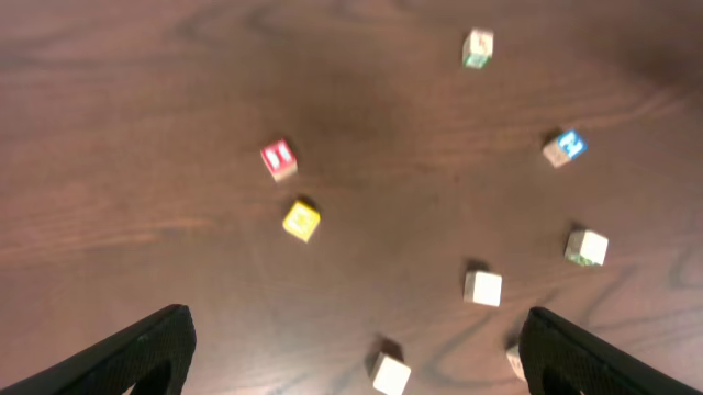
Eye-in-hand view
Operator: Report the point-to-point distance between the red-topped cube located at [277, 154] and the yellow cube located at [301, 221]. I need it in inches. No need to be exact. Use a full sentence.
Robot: The direct distance between the red-topped cube located at [277, 154] and the yellow cube located at [301, 221] works out to 3 inches.
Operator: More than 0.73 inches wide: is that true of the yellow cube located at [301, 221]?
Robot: Yes.
